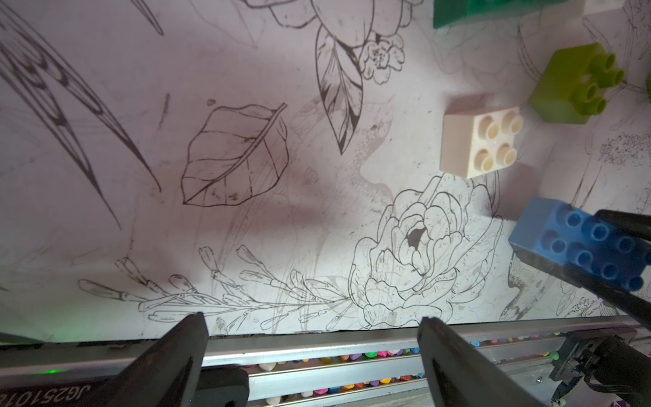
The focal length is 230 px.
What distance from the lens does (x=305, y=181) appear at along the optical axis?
11.7 centimetres

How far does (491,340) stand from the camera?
0.254m

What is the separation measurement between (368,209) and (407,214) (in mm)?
29

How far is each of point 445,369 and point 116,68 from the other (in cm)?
15.7

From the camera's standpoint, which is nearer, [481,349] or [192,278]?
[192,278]

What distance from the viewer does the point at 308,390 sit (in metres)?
0.173

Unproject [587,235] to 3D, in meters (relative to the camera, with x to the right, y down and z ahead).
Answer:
(0.152, 0.017, 0.141)

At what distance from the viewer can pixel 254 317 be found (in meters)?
0.133

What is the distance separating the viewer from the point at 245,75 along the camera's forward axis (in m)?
0.093

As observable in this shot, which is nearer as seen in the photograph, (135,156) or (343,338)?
(135,156)

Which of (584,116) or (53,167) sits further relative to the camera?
(584,116)

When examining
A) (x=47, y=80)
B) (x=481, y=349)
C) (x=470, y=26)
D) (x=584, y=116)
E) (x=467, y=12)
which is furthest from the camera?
(x=481, y=349)

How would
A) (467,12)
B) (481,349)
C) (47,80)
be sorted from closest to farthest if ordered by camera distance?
(47,80)
(467,12)
(481,349)

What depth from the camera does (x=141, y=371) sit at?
62mm

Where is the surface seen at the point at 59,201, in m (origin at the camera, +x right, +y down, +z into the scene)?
(-0.103, -0.001, 0.084)

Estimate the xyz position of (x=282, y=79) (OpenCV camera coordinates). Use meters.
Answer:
(-0.019, -0.051, 0.098)

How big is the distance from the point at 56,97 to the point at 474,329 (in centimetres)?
31.7

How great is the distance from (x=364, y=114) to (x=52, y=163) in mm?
129

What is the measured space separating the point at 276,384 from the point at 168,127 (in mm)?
161

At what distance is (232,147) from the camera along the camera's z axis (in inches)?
3.93

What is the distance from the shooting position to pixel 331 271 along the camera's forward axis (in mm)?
142

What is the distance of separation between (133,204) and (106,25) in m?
0.061

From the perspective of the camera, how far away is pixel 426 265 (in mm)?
172
